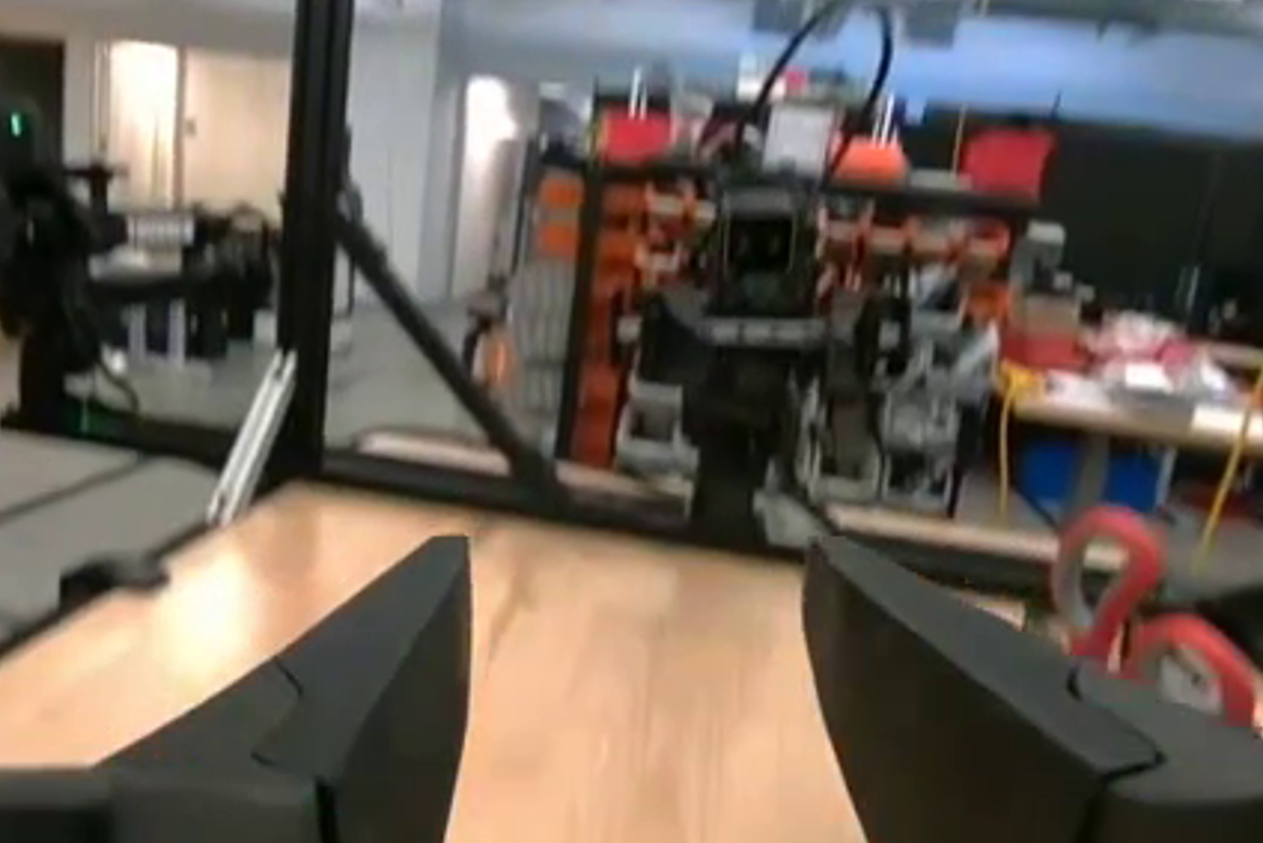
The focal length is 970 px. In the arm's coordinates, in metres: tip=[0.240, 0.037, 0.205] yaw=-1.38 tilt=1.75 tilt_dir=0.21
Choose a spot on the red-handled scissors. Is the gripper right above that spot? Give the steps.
Red-handled scissors: at (1175, 653)
Going straight down, the gripper lands: below the image
Offset right in the image ~ 0.218 m
Offset up in the image ~ 0.204 m
Image right, in the arm's axes = (cos(yaw), sin(yaw)) = (cos(-1.38), sin(-1.38)) = (0.190, -0.982)
Image up, in the arm's axes = (-sin(yaw), cos(yaw)) = (0.982, 0.190)
Move = offset right * image right + offset up * image up = 0.218 * (0.190, -0.982) + 0.204 * (0.982, 0.190) = (0.242, -0.175) m
Goal = tip + move = (0.240, 0.037) + (0.242, -0.175) = (0.482, -0.138) m
Length of the move = sqrt(0.242**2 + (-0.175)**2) = 0.299 m
Lined up (within 0.02 m)? 0.299 >= 0.02, so no
